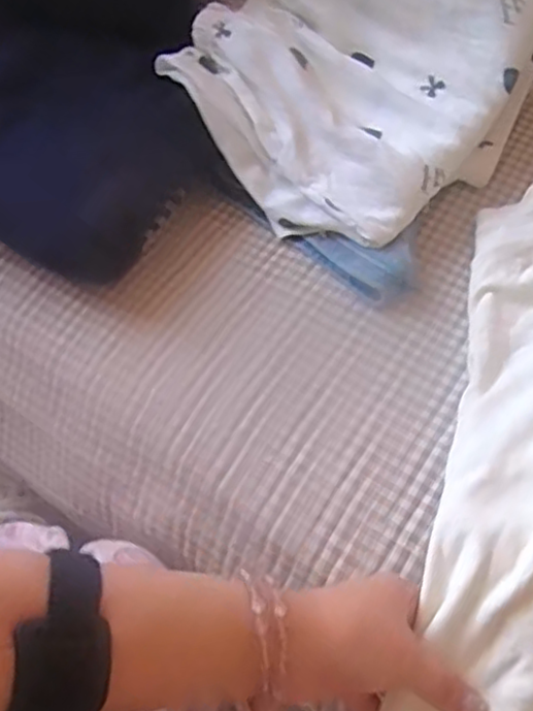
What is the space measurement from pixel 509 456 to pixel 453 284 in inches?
6.23

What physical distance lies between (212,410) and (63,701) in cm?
24.1

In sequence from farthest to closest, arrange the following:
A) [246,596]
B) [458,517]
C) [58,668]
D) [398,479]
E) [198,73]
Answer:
[198,73]
[398,479]
[458,517]
[246,596]
[58,668]

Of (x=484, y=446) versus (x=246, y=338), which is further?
(x=246, y=338)

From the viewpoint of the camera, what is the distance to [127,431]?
1.696 feet

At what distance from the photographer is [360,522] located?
44.0 centimetres

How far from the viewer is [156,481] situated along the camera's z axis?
510 millimetres

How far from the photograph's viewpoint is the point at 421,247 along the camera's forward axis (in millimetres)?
546

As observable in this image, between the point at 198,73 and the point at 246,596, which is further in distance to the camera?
the point at 198,73

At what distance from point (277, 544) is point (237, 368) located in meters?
0.122

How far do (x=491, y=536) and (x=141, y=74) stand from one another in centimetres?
45.3

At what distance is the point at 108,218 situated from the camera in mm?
583

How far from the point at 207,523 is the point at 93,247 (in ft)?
0.779

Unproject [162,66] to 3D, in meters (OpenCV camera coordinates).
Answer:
(-0.084, -0.233, 0.577)

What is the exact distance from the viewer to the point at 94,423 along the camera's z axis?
531 millimetres

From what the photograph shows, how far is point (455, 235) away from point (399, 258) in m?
0.064

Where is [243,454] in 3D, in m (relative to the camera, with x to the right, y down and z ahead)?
(-0.015, 0.065, 0.477)

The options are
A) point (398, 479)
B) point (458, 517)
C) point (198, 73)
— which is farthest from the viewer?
point (198, 73)

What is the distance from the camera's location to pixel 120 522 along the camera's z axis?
0.547m

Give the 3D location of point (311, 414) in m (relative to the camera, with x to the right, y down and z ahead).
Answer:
(0.030, 0.039, 0.481)

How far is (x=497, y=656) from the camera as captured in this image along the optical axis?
37.4cm

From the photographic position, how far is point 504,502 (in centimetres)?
39.5
